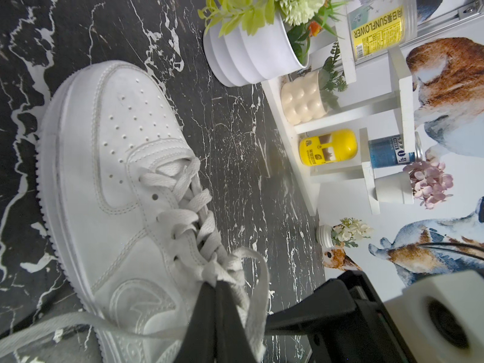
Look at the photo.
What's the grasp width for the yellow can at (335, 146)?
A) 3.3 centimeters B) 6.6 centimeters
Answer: B
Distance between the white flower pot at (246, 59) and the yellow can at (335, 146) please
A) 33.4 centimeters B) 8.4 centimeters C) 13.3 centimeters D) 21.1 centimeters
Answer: A
